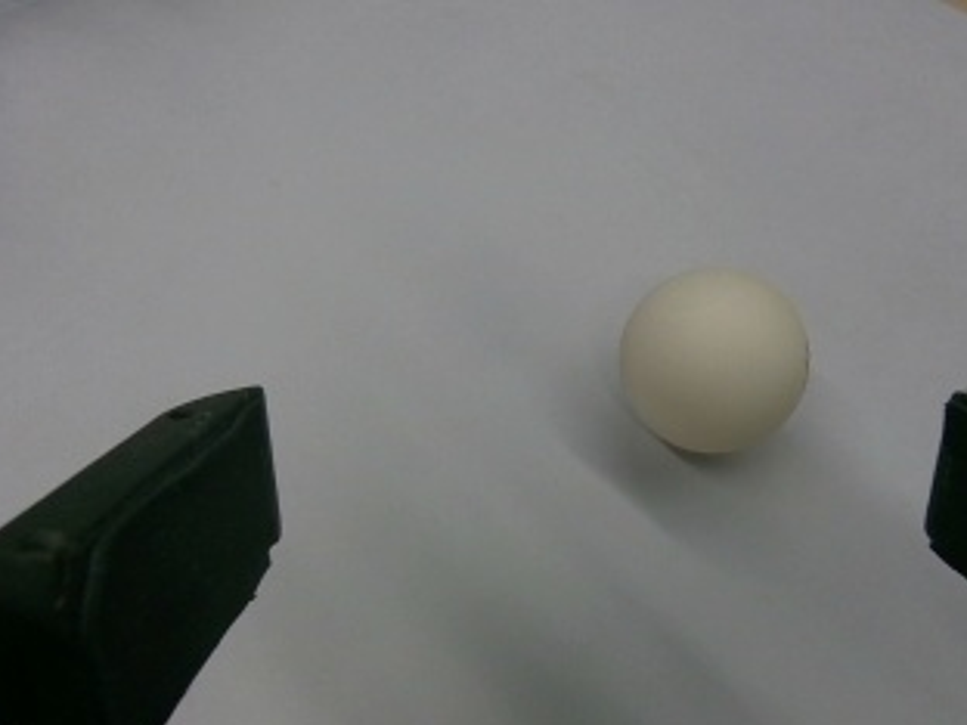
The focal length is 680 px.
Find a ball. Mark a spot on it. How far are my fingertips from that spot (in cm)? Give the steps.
Where the fingertips would meet: pixel (597, 410), depth: about 11.2 cm
Ball: pixel (717, 345), depth: about 13.0 cm
Ahead = object depth - fingertip depth = 13.0 - 11.2 = 1.8 cm
Right of the fingertips: about 2.5 cm
Down from the fingertips: about -1.1 cm
Total distance = sqrt(ahead^2 + right^2 + down^2) = sqrt(1.8^2 + 2.5^2 + (-1.1)^2) = 3.3 cm
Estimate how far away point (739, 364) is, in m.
0.130
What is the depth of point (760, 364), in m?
0.130
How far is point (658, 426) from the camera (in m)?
0.144
